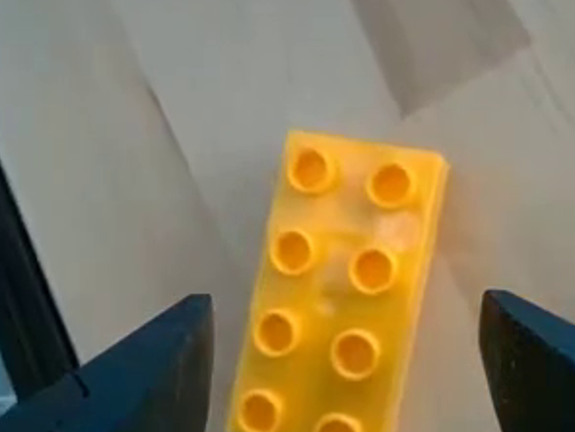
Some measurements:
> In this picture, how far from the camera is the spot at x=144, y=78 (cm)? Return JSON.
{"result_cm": 15.9}
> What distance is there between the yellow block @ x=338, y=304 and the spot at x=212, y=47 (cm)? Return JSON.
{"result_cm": 7.3}
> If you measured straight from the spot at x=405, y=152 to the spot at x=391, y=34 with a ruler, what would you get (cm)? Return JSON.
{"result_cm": 3.6}
